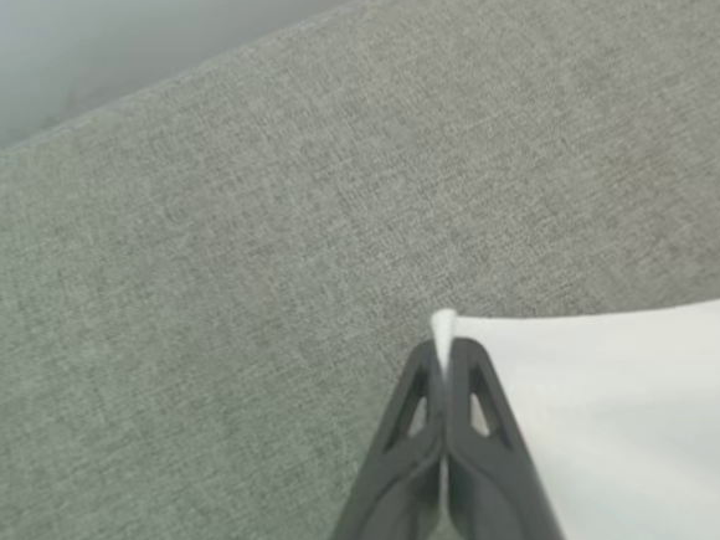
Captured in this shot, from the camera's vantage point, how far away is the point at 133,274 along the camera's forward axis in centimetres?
13.3

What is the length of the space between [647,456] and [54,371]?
0.401ft

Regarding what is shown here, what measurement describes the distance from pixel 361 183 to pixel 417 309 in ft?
0.11

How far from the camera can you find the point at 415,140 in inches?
5.65

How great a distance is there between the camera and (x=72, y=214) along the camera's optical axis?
0.460 ft

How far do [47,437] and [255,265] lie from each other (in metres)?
0.05

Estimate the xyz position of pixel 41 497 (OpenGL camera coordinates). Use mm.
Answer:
(-59, -43, -115)

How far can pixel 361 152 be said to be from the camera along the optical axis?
143 mm

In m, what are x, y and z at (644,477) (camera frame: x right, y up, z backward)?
(0.059, -0.043, -0.115)

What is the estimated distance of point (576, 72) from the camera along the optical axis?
15.1cm

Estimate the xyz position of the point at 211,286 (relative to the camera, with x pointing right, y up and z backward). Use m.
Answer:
(-0.030, -0.004, -0.130)

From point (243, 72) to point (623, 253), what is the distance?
0.323ft

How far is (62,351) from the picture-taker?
0.417ft

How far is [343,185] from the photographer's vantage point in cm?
13.9

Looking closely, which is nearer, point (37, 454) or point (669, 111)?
point (37, 454)

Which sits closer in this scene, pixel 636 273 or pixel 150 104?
pixel 636 273

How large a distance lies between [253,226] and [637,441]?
94 millimetres

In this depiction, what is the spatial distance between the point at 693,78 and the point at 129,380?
0.15 meters

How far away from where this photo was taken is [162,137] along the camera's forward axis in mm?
147

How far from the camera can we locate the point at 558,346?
125 millimetres
